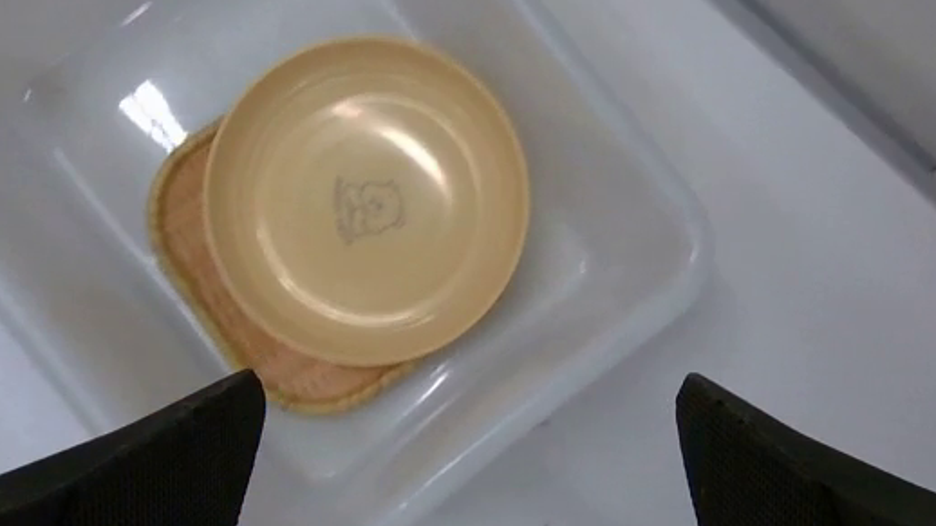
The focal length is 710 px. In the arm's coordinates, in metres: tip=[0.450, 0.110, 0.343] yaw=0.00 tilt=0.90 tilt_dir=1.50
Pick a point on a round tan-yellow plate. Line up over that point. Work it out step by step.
Round tan-yellow plate: at (365, 190)
Spot straight below the gripper: (444, 340)
Gap right in the picture ≈ -0.050 m
Gap up in the picture ≈ 0.091 m
Picture right, in the arm's axes = (cos(yaw), sin(yaw)) = (cos(0.00), sin(0.00)) = (1.000, 0.000)
Picture up, in the arm's axes = (-sin(yaw), cos(yaw)) = (0.000, 1.000)
Move = gap right × picture right + gap up × picture up = -0.050 × (1.000, 0.000) + 0.091 × (0.000, 1.000) = (-0.050, 0.091) m
Goal = tip + move = (0.450, 0.110) + (-0.050, 0.091) = (0.400, 0.201) m
Distance to move = √((-0.050)² + 0.091²) = 0.104 m
Lined up before the move (within 0.02 m)? 0.104 ≥ 0.02, so no
